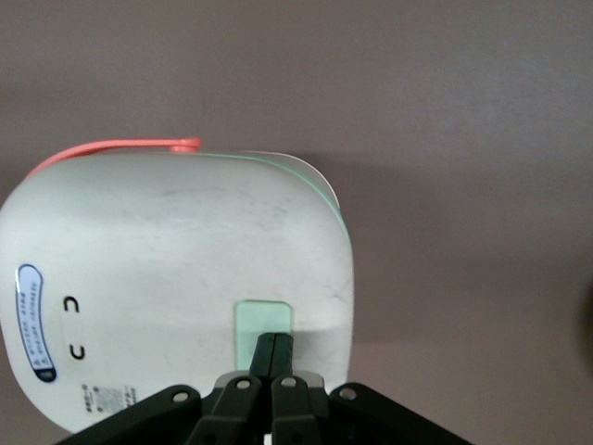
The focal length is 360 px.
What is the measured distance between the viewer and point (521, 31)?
0.291 metres

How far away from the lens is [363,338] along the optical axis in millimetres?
364

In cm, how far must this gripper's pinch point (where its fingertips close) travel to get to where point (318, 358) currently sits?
1.8

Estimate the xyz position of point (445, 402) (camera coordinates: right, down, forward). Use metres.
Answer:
(0.152, 0.189, 0.373)

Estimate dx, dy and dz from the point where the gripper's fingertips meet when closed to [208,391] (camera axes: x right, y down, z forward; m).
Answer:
(-0.032, 0.023, 0.005)

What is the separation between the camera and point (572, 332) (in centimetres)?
34.4

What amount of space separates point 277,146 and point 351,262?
198mm

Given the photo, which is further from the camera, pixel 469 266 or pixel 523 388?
pixel 523 388

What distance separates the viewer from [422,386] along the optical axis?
37.1cm

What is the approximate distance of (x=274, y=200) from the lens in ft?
0.477

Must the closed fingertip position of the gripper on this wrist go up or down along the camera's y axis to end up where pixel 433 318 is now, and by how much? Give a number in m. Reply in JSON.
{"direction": "down", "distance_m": 0.041}

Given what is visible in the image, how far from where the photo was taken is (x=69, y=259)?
0.148 m

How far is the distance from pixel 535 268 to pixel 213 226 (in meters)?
0.321

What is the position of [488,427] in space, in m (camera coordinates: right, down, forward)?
(0.200, 0.218, 0.376)

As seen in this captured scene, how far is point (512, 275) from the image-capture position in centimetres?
33.7

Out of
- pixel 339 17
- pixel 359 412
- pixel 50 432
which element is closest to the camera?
pixel 359 412

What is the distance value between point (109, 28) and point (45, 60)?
0.070 metres

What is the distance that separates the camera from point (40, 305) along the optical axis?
0.501 ft

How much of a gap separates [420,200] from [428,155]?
41 mm

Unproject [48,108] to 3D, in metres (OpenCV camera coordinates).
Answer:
(-0.240, -0.109, 0.336)

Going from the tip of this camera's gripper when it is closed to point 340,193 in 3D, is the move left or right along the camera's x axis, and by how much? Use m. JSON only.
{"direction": "right", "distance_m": 0.047}

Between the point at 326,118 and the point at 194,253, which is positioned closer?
the point at 194,253

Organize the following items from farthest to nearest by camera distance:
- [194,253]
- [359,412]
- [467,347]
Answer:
[467,347] → [194,253] → [359,412]

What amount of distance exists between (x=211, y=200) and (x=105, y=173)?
0.049 m

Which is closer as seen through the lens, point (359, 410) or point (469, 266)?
point (359, 410)

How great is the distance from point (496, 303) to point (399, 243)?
11.3cm

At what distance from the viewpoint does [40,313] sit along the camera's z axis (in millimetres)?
153
